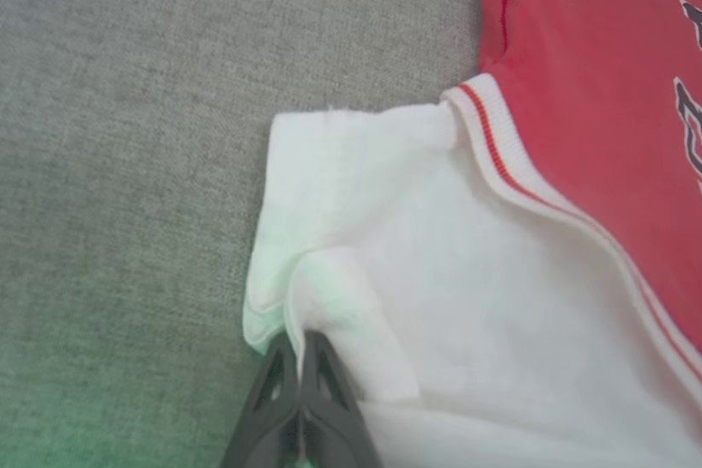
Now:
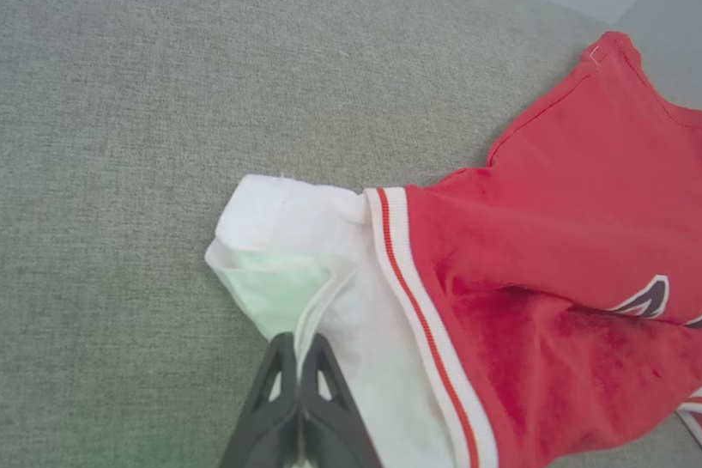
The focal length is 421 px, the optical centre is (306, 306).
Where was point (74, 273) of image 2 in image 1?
[258, 120]
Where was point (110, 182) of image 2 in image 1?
[313, 21]
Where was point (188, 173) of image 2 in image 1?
[405, 38]
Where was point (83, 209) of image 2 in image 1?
[279, 45]
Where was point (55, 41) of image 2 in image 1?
out of view
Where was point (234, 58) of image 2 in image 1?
out of view
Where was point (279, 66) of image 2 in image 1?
out of view
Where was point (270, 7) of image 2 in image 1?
out of view
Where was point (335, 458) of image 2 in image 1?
on the gripper
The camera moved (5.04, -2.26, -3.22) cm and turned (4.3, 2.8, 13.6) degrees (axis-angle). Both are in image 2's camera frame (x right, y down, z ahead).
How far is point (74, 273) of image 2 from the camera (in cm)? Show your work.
Same point in image 1: (258, 120)
Lens distortion: small
Without the rotation = (258, 120) rotated by (-4.3, -2.8, -13.6) degrees = (201, 173)
Shift in x = 201 - 74 = 127 px
Pixels from centre = 201 - 306 = -105 px
Depth = (focal length × move right - pixels from centre × move ahead) / shift = (421 × 5.04 - (-105) × (-3.22)) / 127 = (2121.84 - 338.1) / 127 = 1783.74 / 127 = 14.0 cm
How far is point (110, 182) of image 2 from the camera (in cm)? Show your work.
Same point in image 1: (313, 21)
Lens distortion: small
Without the rotation = (313, 21) rotated by (-4.3, -2.8, -13.6) degrees = (232, 72)
Shift in x = 232 - 110 = 122 px
Pixels from centre = 232 - 306 = -74 px
Depth = (focal length × move right - pixels from centre × move ahead) / shift = (421 × 5.04 - (-74) × (-3.22)) / 122 = (2121.84 - 238.28) / 122 = 1883.56 / 122 = 15.4 cm
